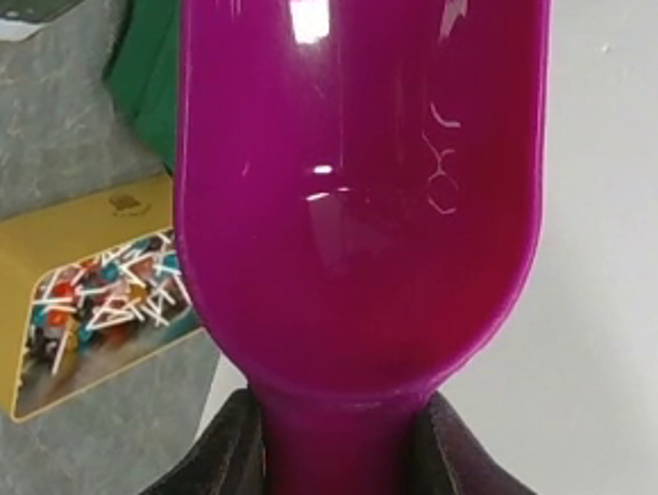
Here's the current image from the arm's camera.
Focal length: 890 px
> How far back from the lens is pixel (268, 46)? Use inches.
About 5.1 inches.
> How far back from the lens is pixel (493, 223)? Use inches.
About 5.0 inches.
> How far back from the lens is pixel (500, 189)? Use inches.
About 5.0 inches.
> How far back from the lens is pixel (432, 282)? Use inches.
About 5.0 inches.
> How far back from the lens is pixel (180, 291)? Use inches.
About 26.2 inches.
